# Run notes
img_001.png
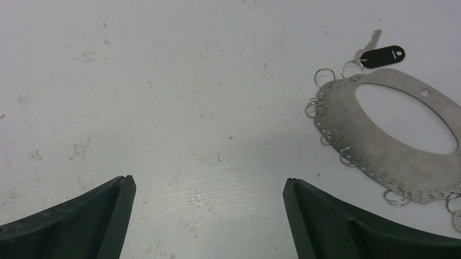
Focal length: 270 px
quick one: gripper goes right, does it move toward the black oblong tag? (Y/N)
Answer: Y
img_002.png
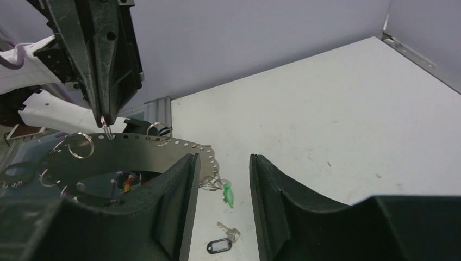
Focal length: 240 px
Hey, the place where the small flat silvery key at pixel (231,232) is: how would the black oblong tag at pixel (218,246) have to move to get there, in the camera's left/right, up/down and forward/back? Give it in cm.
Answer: Right by 2 cm, up by 2 cm, forward by 2 cm
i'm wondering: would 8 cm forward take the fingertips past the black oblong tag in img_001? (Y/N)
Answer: N
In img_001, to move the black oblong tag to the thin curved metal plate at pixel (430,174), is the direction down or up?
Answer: Down
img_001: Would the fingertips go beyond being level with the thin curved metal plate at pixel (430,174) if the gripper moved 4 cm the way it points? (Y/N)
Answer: N
